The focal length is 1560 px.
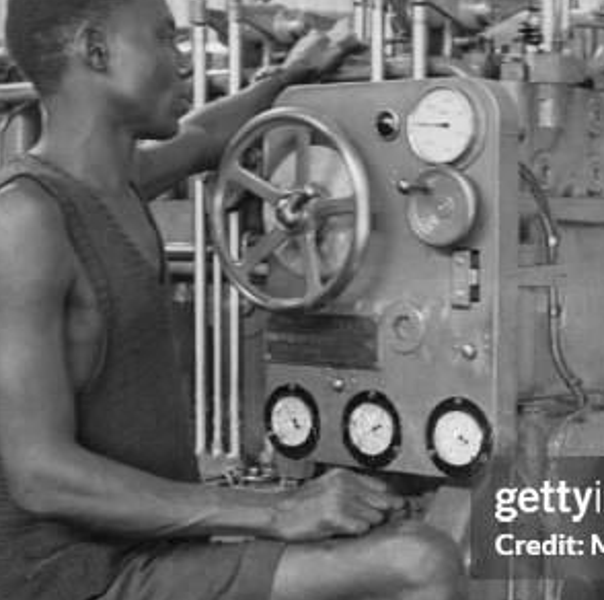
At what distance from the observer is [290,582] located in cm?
192

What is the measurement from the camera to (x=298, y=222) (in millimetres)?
2331

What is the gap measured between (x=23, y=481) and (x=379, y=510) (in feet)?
1.43

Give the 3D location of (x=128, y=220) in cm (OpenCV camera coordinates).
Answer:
(-23, -10, 208)

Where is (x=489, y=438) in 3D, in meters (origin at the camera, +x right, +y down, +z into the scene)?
(0.27, 0.20, 2.21)

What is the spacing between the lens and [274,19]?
273 centimetres

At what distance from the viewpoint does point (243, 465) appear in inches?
107

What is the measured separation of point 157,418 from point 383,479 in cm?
51

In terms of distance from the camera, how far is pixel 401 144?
2.28m

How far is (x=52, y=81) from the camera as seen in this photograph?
2.05 m

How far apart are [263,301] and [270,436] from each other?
27cm

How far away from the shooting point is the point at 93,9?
202cm

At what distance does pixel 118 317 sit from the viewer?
198 cm

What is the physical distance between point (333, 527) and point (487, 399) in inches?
15.3

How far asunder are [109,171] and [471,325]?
1.83ft

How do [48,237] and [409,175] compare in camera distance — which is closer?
[48,237]

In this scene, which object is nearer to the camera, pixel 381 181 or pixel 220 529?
pixel 220 529

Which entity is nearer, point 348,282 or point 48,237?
point 48,237

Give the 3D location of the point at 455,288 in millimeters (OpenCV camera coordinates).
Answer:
(219, -16, 2234)

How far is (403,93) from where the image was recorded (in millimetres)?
2264

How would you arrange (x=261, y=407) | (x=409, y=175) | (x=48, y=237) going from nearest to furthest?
(x=48, y=237) → (x=409, y=175) → (x=261, y=407)

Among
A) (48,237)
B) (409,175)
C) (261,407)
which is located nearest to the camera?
(48,237)

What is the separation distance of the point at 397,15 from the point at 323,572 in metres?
1.02
